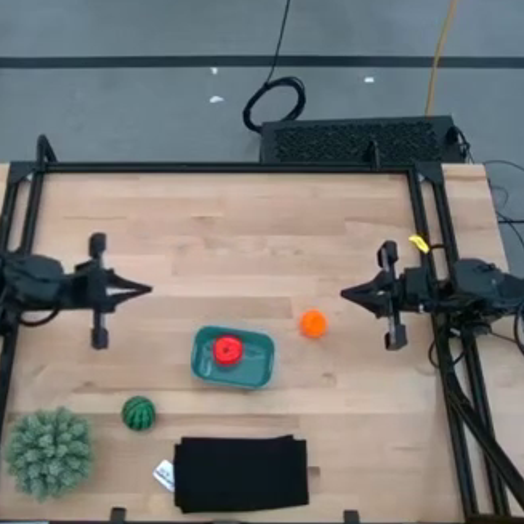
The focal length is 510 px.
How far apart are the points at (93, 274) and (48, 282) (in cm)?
6.7
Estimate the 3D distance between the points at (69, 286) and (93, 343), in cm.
9.6
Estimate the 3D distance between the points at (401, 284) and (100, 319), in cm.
49.6
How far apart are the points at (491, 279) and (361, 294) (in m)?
0.196
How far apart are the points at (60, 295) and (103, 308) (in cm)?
6.9
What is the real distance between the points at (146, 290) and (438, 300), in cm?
48.1
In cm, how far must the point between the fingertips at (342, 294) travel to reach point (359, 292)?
3.0
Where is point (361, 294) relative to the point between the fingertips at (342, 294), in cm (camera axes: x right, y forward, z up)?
3.0, -1.1, 0.1
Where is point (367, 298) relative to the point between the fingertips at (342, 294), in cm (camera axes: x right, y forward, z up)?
3.9, -1.6, -0.6
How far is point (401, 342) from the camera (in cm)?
81.0
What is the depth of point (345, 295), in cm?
86.3
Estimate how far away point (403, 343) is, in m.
0.810
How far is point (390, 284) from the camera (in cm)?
85.6
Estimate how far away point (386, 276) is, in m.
0.861
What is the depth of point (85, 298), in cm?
74.0
